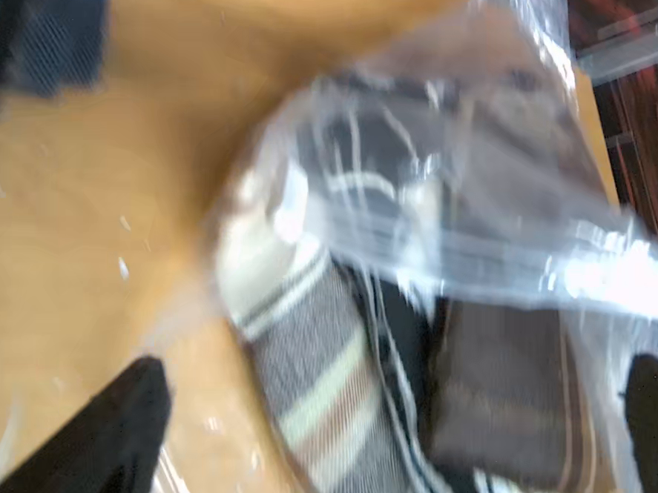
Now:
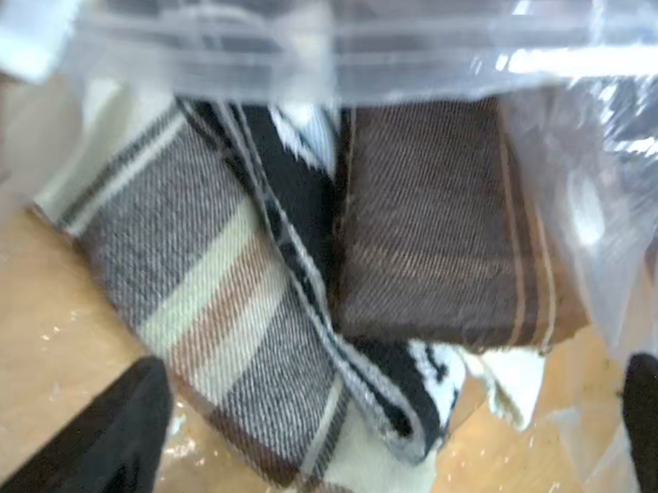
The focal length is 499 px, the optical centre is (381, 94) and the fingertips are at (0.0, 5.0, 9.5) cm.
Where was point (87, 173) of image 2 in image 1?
[264, 291]
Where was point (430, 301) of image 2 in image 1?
[499, 440]
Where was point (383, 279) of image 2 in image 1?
[466, 414]
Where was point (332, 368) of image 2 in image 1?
[407, 483]
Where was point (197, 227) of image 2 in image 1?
[329, 344]
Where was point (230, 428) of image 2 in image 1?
out of view
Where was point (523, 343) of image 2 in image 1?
out of view
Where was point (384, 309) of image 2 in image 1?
[464, 440]
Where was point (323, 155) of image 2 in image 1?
[426, 302]
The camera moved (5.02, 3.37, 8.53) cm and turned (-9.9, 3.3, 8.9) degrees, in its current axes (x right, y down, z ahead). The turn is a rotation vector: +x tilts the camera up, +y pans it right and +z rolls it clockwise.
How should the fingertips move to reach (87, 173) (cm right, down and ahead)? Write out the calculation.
Same point in image 1: (264, 291)
Lens distortion: small
With the camera's turn undone = (264, 291) rotated by (9.9, -3.3, -8.9) degrees = (265, 216)
Shift in x = 265 - 87 = 178 px
Pixels from centre = 265 - 381 = -116 px
Depth = (focal length × move right - pixels from centre × move ahead) / shift = (499 × 5.02 - (-116) × 8.53) / 178 = (2504.98 - (-989.48)) / 178 = 3494.46 / 178 = 19.6 cm
Right of the camera ≈ -11.6 cm
Down from the camera ≈ 2.9 cm
From the fingertips = (right, down, depth) - fingertips = (-11.6, 2.9, 19.6) - (0.0, 5.0, 9.5) = (-11.6, -2.1, 10.1) cm
Between the fingers? no
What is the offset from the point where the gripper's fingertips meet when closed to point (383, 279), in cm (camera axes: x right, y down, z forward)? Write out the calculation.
Same point in image 1: (466, 414)
Lens distortion: small
With the camera's turn undone = (466, 414) rotated by (9.9, -3.3, -8.9) degrees = (468, 289)
Shift in x = 468 - 383 = 85 px
Pixels from centre = 468 - 381 = 87 px
Depth = (focal length × move right - pixels from centre × move ahead) / shift = (499 × 5.02 - 87 × 8.53) / 85 = (2504.98 - 742.11) / 85 = 1762.87 / 85 = 20.7 cm
Right of the camera ≈ 0.1 cm
Down from the camera ≈ 7.2 cm
From the fingertips = (right, down, depth) - fingertips = (0.1, 7.2, 20.7) - (0.0, 5.0, 9.5) = (0.1, 2.2, 11.2) cm
Between the fingers? no
